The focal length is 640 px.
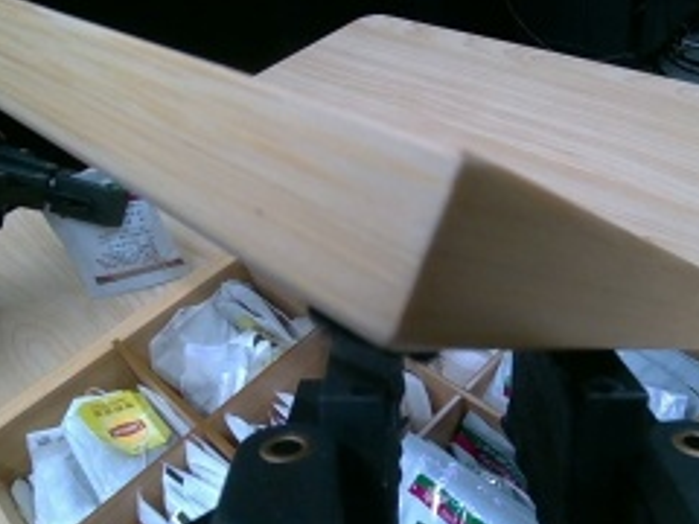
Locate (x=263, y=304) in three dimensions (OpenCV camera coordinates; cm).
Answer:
(-3.7, 1.9, 28.6)

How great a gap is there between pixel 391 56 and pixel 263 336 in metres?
0.410

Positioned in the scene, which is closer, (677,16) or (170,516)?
(170,516)

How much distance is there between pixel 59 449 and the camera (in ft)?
0.844

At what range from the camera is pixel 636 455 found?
0.227 feet

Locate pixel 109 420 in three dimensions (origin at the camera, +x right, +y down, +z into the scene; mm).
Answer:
(-96, 64, 259)

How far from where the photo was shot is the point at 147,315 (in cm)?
28.9

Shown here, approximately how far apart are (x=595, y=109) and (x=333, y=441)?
1.507ft

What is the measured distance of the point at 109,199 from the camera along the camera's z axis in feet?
1.282

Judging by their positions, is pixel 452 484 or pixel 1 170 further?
pixel 1 170

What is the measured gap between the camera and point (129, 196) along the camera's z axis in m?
0.400

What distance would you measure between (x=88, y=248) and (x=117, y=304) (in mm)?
39

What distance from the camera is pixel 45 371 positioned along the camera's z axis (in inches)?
15.23

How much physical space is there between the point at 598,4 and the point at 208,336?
1.699 m

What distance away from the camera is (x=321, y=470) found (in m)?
0.066

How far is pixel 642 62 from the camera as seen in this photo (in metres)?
1.738

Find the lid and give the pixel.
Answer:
[225,152]

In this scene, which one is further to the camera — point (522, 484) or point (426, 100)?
point (426, 100)
